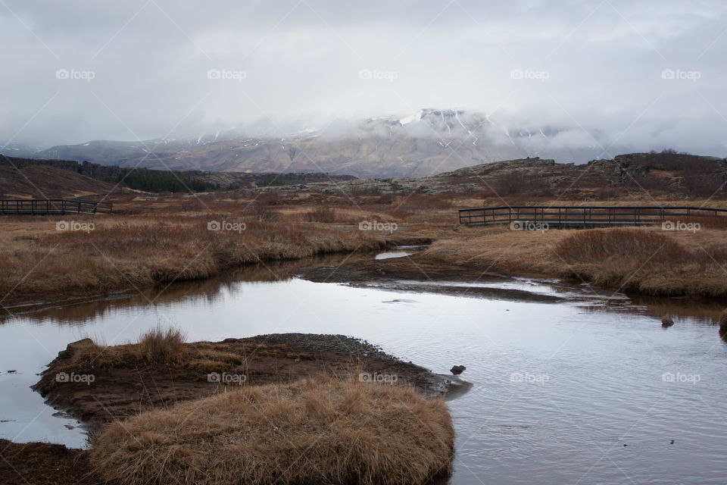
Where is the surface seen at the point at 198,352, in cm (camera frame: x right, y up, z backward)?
(-378, -250, -1367)

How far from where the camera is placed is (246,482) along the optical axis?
781 cm

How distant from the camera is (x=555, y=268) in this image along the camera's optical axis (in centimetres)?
2950

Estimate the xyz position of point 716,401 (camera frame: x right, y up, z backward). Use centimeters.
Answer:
(684, -307, -1159)

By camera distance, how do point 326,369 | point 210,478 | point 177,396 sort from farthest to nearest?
1. point 326,369
2. point 177,396
3. point 210,478

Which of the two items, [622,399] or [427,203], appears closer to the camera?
[622,399]

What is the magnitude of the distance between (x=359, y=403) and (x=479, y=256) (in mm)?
26160

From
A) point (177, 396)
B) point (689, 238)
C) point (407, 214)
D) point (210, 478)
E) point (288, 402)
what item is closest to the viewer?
point (210, 478)

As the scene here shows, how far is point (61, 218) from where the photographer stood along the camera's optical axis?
157 ft

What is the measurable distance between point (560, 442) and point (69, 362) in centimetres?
1004

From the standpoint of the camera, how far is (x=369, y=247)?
4319 centimetres

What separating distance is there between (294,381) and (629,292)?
57.2 feet

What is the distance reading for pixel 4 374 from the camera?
13203 mm

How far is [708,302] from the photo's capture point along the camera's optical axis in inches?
849

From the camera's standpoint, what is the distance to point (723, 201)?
54938 millimetres

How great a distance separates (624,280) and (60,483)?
22.7m

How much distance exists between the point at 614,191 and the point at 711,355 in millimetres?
61480

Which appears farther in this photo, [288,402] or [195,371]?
[195,371]

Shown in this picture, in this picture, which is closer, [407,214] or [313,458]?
[313,458]

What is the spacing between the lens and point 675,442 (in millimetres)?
9945

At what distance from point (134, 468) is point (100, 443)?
969 mm

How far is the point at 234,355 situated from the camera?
13.7m

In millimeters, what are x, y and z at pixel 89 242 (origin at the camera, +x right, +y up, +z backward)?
(-13999, -19, -30625)
